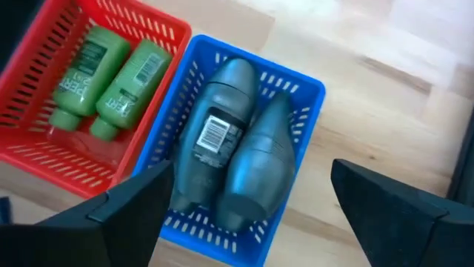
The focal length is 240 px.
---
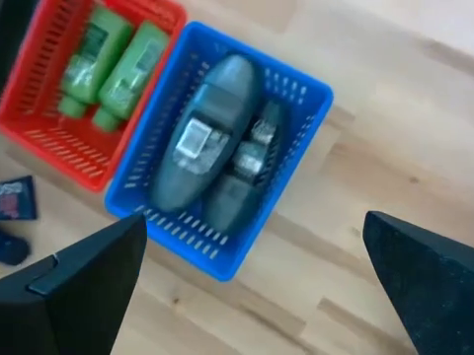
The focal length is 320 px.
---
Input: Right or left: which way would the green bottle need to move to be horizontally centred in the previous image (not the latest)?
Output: Right
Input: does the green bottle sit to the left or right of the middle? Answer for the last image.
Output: Left
